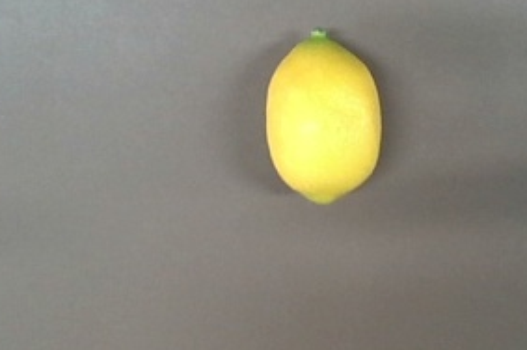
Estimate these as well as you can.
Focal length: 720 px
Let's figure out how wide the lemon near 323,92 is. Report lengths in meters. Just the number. 0.060
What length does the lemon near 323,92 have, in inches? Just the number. 3.7
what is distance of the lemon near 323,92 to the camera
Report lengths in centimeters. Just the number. 37.2
